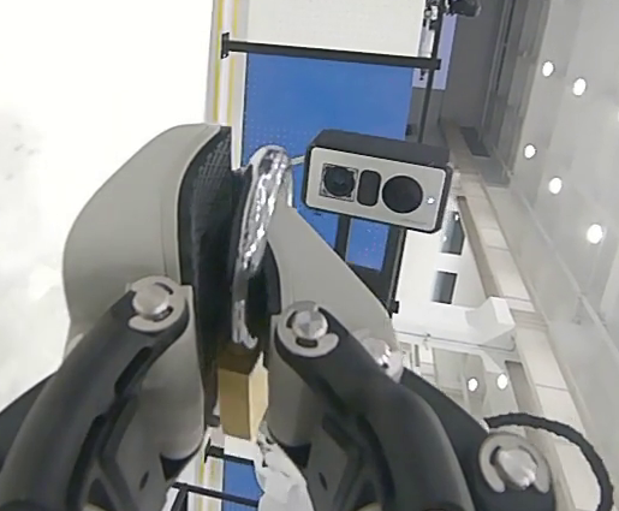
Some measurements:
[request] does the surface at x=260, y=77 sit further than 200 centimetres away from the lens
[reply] Yep.
